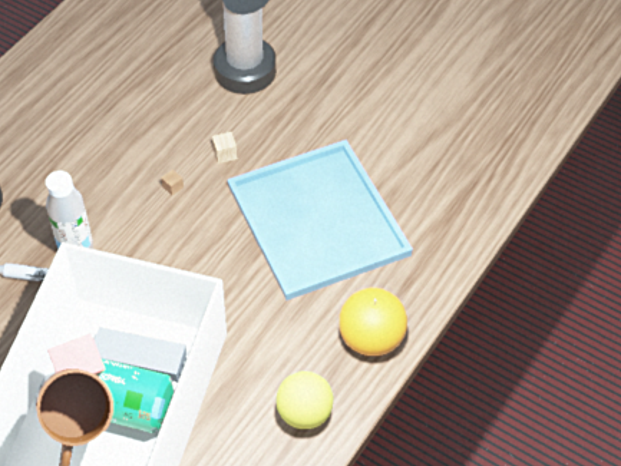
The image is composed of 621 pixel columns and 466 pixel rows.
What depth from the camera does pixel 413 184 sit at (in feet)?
5.225

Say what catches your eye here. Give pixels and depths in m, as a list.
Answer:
- ball (304, 400): 1.324 m
- block (76, 354): 1.294 m

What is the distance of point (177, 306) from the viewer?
1.418 meters

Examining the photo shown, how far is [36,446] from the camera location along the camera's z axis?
53.10 inches

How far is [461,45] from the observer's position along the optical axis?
1.750 m

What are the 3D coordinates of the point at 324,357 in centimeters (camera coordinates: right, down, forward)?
(1.7, 15.3, 143.0)

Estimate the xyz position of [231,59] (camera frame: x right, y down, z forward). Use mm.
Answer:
(-112, -247, 1662)

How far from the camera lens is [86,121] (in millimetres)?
1655

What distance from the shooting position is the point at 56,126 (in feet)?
5.407

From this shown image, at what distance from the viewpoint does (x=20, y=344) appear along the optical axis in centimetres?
130.5

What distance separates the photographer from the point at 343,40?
69.04 inches
